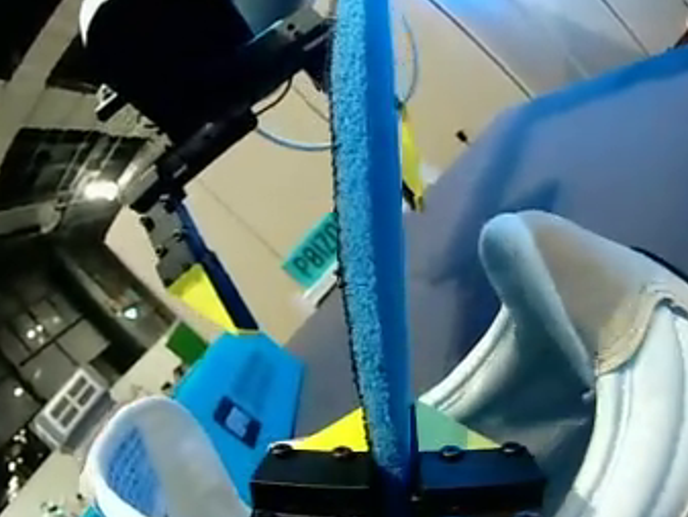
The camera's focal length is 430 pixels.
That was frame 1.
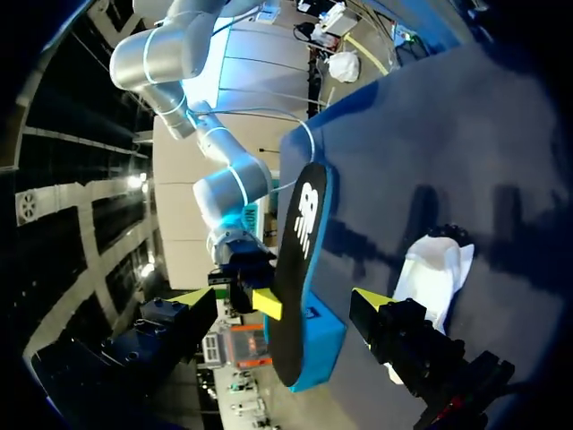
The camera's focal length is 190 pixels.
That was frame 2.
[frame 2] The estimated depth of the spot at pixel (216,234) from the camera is 0.4 meters.
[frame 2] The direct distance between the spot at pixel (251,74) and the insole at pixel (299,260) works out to 2.4 meters.
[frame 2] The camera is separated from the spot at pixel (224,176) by 0.4 meters.
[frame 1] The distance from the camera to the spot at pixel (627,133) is 0.3 meters.
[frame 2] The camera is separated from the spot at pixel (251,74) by 1.7 meters.
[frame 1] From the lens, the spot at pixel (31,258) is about 7.1 meters away.
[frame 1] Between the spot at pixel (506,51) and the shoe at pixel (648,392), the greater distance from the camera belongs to the spot at pixel (506,51).
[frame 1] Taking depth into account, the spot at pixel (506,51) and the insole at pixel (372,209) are 2.2 meters apart.
